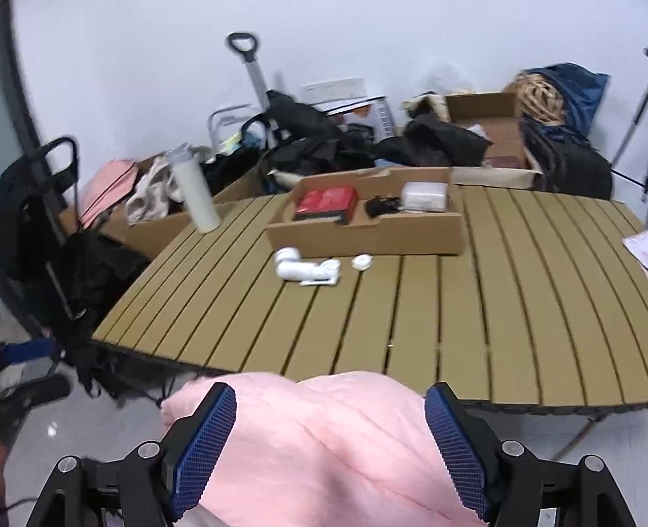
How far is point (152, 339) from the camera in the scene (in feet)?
1.498

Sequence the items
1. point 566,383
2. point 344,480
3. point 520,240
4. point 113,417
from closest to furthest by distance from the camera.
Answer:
point 344,480 → point 566,383 → point 520,240 → point 113,417

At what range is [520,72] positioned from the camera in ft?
2.646

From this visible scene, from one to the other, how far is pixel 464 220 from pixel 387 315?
0.915 ft

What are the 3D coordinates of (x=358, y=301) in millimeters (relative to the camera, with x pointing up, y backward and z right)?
(-51, -422, 47)

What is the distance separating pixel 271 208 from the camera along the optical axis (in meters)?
0.749

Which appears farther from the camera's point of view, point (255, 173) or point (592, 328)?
point (255, 173)

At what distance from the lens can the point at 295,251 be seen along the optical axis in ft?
1.655

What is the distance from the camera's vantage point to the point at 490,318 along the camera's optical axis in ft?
1.134

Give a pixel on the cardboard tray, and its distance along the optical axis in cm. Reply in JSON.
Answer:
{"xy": [371, 235], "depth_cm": 47.6}

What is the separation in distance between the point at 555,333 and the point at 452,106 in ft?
2.108

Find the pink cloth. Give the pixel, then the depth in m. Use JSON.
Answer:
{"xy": [336, 471], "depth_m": 0.171}

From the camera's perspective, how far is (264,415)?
0.670 feet

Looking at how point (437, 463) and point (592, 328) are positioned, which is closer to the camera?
point (437, 463)

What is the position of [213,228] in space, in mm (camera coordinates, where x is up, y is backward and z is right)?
(90, -735, -272)

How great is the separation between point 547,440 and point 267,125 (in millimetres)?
1408

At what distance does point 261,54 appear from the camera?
3.536ft

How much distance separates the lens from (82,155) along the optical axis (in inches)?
60.94

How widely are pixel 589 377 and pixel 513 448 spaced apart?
310 millimetres
